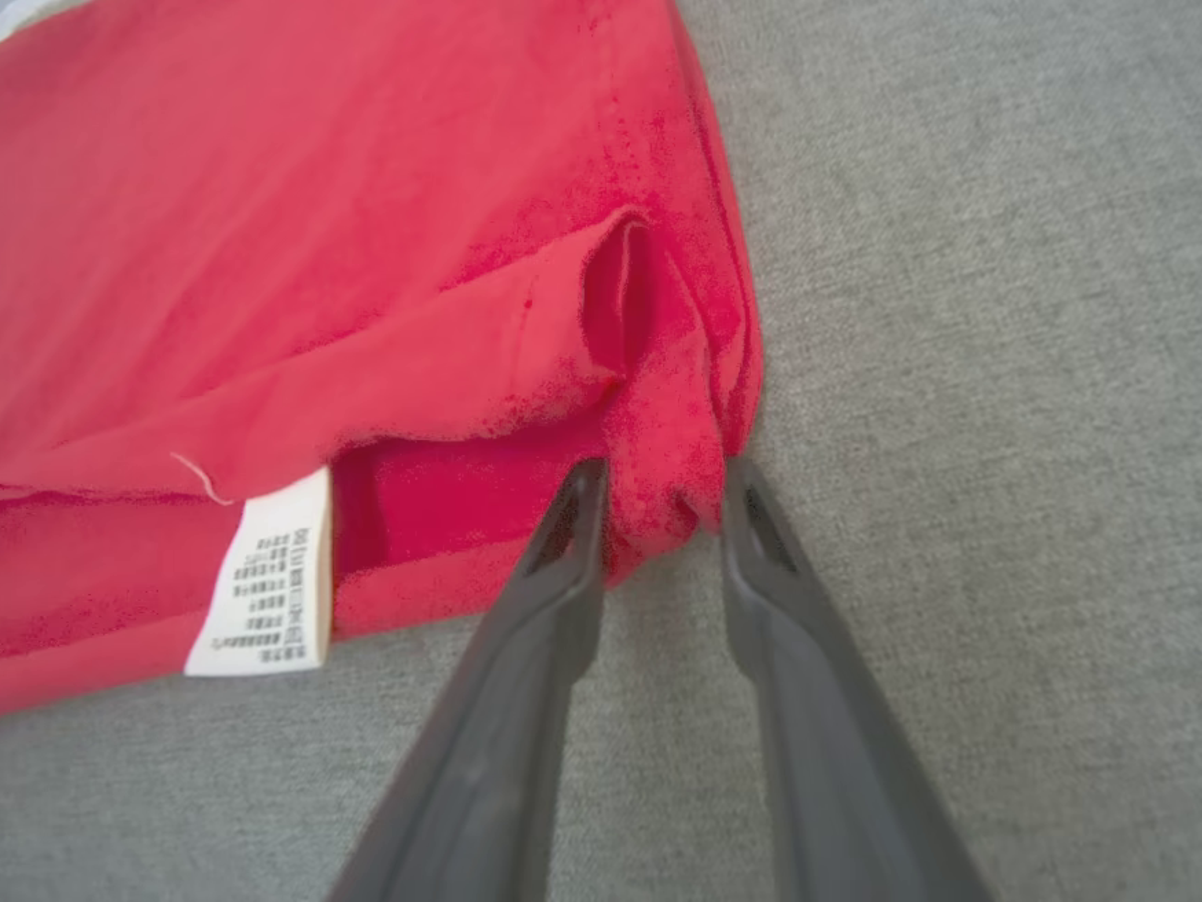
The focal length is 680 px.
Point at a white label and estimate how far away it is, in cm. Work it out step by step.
Position in the image: (267, 578)
Opposite edges: (257, 498), (257, 675)
Span in pixels = 675 - 498 = 177 px
Real span: about 3.2 cm
Depth = focal length * real span / span in pixels = 680 * 3.2 / 177 = 12.3 cm
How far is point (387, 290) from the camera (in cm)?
14.0
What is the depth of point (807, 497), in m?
0.102
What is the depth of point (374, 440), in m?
0.131
